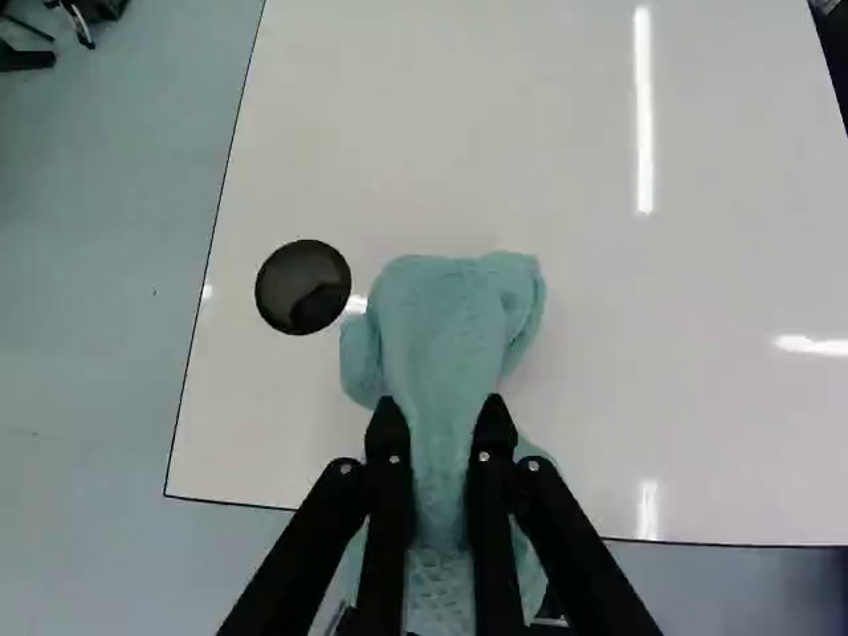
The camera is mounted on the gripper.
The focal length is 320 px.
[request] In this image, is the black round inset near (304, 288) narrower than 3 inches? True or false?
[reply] false
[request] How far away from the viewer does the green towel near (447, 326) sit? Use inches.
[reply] ~5.2 inches
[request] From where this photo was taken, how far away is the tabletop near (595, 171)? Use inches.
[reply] ~11.3 inches
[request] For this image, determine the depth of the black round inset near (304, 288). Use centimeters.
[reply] ~28.5 centimeters
